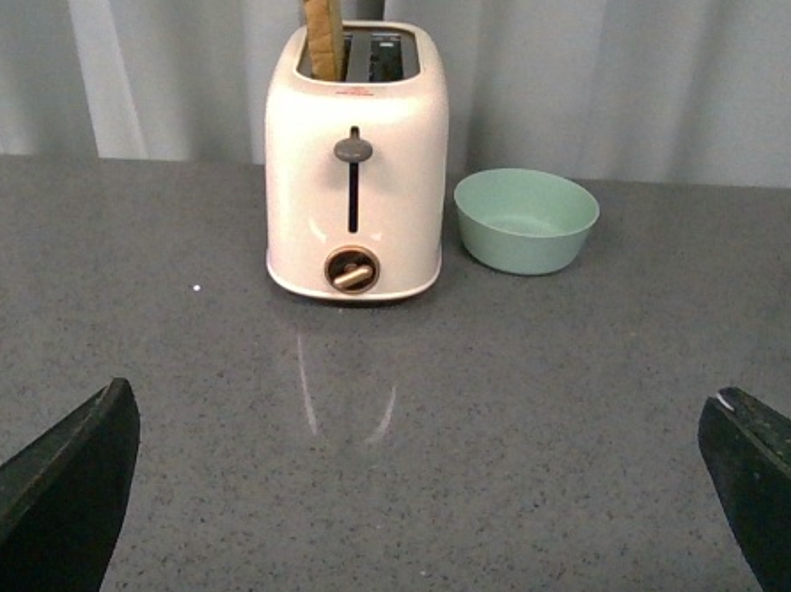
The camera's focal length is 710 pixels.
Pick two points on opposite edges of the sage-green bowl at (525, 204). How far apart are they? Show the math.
Physical size ≈ 11.0 cm
Opposite edges: (460, 221), (595, 221)
Size in the image = 595 - 460 = 135 px
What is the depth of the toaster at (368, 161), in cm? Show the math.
Physical size ≈ 12.1 cm
Opposite edges: (266, 161), (444, 161)
Size in the image = 444 - 266 = 178 px
Distance from the camera = focal length × physical size / size in the image = 710 × 12.1 / 178 = 48.3 cm
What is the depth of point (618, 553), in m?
0.357
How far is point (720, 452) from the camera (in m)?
0.096
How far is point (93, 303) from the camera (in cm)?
54.0
